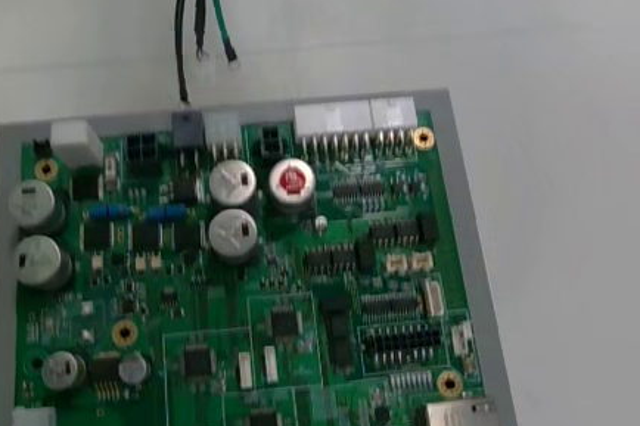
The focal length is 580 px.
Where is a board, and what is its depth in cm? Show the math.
Location: (348, 329)
Opposite edges: (16, 328), (464, 290)
Size in pixels = √((464 − 16)² + (328 − 290)²) = 450 px
True size ≈ 17.2 cm
Depth = focal length × true size / size in pixels = 580 × 17.2 / 450 = 22.2 cm
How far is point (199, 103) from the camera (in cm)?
39.9
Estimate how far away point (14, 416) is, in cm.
20.4
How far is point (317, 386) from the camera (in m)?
0.214
